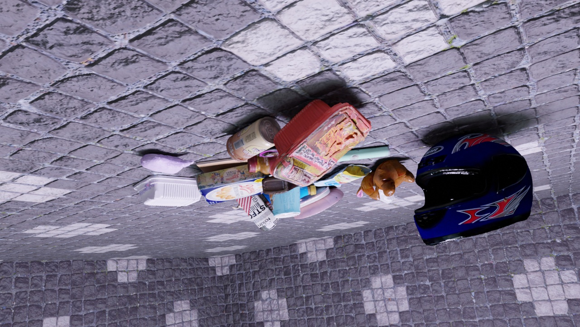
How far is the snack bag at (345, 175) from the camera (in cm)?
128.5
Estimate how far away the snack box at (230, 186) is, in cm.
111.1
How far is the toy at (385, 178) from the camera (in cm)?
126.2
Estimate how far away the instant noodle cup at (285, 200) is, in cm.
123.0
